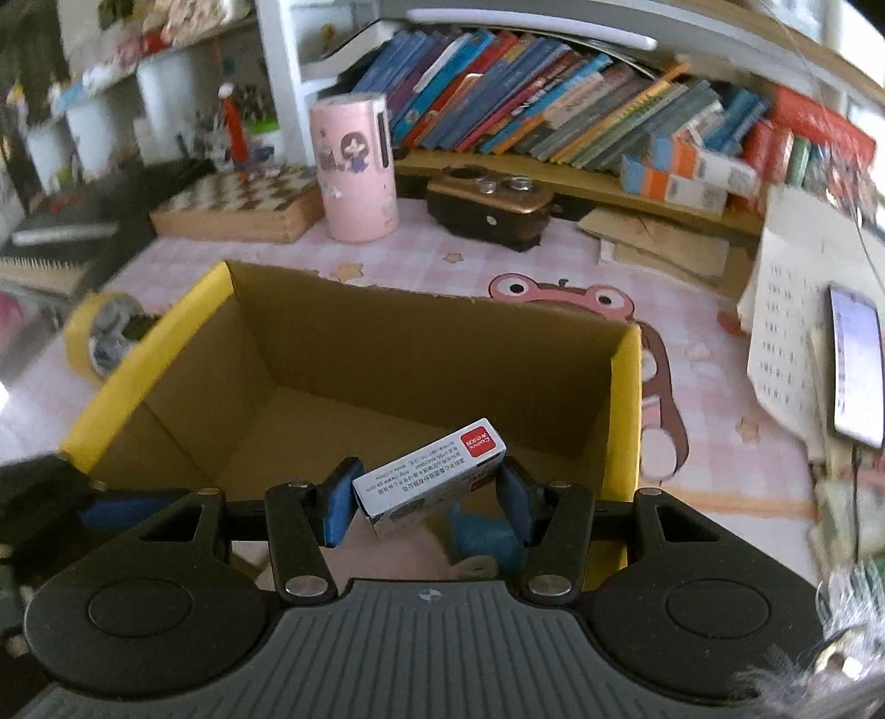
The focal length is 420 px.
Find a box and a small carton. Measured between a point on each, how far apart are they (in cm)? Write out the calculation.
Box: pixel (628, 387), depth ≈ 15.3 cm
Small carton: pixel (429, 476), depth ≈ 12.6 cm
Difference across the image ≈ 8.4 cm
Depth difference = 15.3 - 12.6 = 2.7 cm
Straight-line distance = √(difference across the image² + depth difference²) = √(8.4² + 2.7²) = 8.8 cm
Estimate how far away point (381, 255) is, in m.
0.433
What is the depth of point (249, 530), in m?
0.086
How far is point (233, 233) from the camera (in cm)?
47.7
